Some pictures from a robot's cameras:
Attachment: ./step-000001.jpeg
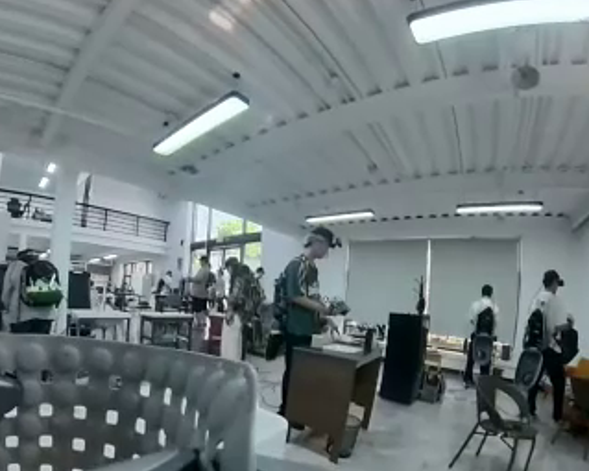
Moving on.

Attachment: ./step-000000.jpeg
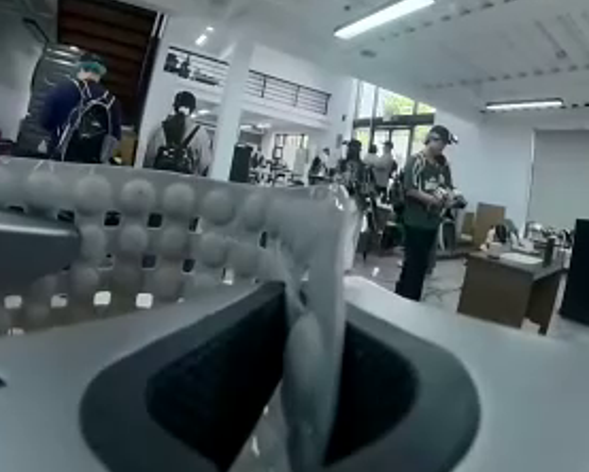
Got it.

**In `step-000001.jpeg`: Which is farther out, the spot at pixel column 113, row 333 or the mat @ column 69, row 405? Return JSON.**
{"value": "spot at pixel column 113, row 333"}

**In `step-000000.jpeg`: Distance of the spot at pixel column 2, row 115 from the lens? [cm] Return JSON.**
{"value_cm": 357}

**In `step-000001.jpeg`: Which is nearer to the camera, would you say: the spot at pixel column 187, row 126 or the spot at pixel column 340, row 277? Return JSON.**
{"value": "spot at pixel column 187, row 126"}

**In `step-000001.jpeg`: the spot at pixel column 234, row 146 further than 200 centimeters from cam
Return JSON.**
{"value": true}

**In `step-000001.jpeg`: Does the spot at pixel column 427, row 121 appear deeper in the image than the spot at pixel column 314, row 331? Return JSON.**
{"value": true}

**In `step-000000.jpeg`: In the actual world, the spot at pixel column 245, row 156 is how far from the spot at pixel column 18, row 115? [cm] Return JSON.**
{"value_cm": 364}

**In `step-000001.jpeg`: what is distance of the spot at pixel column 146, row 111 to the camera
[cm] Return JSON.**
{"value_cm": 248}

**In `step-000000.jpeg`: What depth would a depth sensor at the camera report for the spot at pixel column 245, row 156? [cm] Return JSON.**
{"value_cm": 399}

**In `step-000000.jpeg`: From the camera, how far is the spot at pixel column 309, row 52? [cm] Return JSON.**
{"value_cm": 349}

